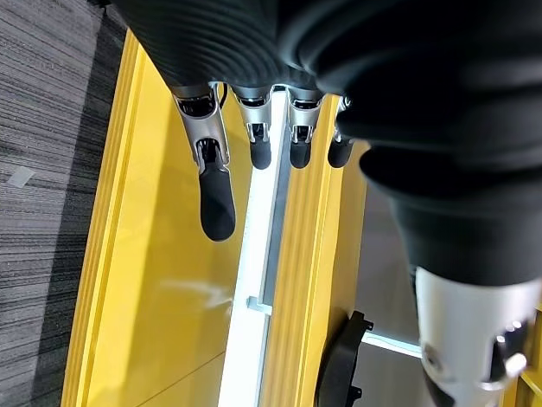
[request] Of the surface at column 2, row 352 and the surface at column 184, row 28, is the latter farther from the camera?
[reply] no
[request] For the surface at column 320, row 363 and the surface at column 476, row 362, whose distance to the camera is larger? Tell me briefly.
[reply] The surface at column 320, row 363 is farther.
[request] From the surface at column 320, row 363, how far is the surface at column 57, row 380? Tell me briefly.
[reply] Just about 46.5 cm.
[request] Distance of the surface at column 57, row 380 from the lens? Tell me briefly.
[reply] Estimated at 46.1 cm.
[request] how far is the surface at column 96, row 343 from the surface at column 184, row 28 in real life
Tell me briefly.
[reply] It's about 44.0 cm.
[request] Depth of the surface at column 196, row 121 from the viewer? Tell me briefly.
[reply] Somewhere near 11.0 cm.
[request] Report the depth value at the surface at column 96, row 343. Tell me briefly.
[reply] It's roughly 37.0 cm from the lens.
